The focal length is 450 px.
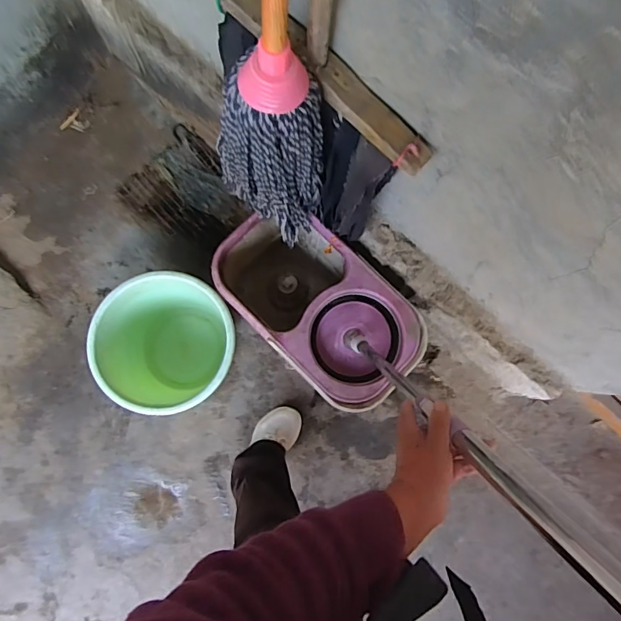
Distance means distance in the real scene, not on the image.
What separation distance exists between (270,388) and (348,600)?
0.82 m

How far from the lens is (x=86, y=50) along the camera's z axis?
3.572 feet

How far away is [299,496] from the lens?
3.675 feet

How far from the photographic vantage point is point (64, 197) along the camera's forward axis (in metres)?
1.15

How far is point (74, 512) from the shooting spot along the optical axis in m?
1.09

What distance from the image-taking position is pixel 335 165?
703 mm

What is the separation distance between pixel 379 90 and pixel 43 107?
93.1 centimetres

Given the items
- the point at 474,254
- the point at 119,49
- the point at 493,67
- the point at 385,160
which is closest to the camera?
the point at 493,67

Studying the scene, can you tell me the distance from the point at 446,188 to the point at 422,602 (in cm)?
52.2

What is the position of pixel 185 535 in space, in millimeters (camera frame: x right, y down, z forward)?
(-316, 572, 1149)

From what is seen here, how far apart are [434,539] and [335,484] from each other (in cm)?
27.3

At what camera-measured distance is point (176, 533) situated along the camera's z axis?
45.44 inches

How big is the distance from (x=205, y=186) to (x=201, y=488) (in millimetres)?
779

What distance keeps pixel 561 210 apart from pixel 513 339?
0.42 meters

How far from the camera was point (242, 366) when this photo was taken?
1.16 m

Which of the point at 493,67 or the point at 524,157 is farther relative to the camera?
the point at 524,157

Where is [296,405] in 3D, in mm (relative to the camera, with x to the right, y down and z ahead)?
(-37, 243, 1159)

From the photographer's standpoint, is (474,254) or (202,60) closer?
(474,254)

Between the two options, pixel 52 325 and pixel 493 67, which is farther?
pixel 52 325

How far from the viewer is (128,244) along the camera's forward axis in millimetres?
1189

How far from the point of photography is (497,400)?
114.8cm

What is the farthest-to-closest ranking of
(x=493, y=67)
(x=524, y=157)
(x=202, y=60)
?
(x=202, y=60) → (x=524, y=157) → (x=493, y=67)

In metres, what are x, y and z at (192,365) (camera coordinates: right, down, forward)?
(-0.299, 0.138, 1.148)
